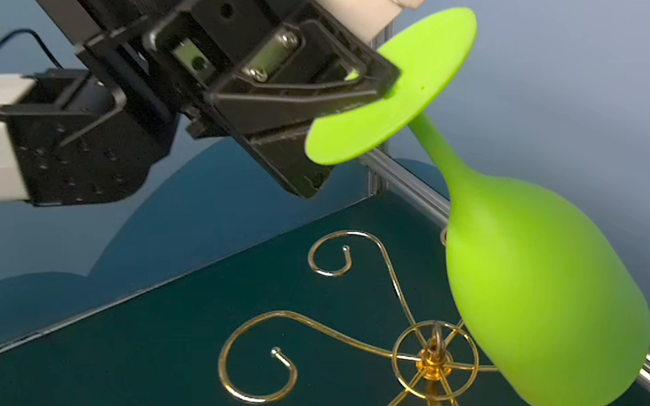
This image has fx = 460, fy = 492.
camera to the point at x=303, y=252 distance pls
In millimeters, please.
891mm

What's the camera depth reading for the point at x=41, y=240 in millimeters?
804mm

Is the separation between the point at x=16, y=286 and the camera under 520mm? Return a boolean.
false

